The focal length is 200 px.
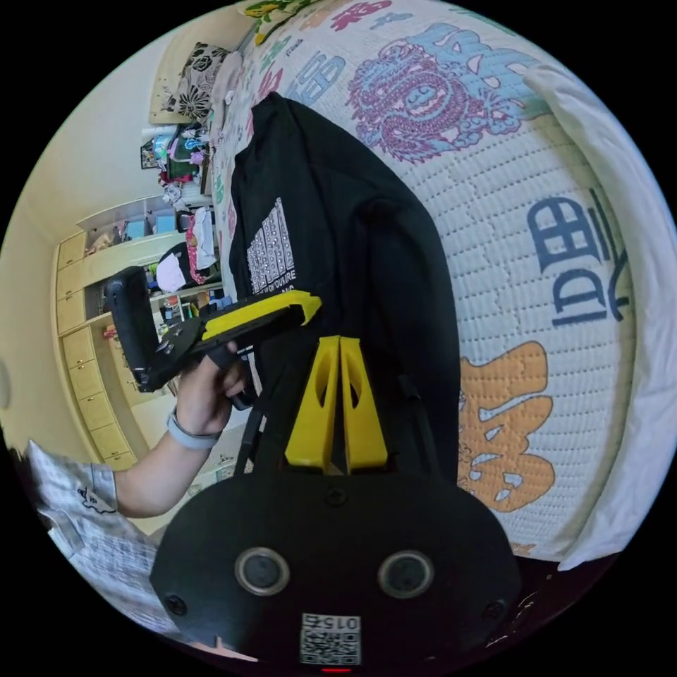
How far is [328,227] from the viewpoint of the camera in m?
0.139

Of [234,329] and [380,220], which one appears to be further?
[234,329]

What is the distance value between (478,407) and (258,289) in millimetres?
359

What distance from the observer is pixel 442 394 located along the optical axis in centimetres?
10.9

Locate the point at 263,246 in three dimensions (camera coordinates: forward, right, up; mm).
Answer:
(270, -118, 151)

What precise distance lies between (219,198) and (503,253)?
861 mm

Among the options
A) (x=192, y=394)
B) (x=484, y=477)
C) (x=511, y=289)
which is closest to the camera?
(x=511, y=289)

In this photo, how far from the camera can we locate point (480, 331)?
8.7cm

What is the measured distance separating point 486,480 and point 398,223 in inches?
7.04

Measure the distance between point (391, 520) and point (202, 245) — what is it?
4.696ft

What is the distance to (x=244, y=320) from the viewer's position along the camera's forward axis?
0.149 m

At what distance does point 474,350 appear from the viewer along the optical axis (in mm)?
92

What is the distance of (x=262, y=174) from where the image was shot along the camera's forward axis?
211mm

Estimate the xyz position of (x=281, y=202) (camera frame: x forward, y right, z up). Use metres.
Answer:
(0.191, -0.068, 0.165)

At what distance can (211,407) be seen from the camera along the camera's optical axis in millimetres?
167

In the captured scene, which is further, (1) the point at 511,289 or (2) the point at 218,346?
(2) the point at 218,346

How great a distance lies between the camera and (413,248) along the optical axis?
0.311ft

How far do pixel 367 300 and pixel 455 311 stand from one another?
0.060 metres

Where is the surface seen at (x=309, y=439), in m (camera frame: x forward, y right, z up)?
(0.064, -0.011, -0.033)

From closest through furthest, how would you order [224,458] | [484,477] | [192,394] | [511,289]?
[511,289], [484,477], [192,394], [224,458]

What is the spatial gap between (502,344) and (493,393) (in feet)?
0.093

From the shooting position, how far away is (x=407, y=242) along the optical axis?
0.315 ft
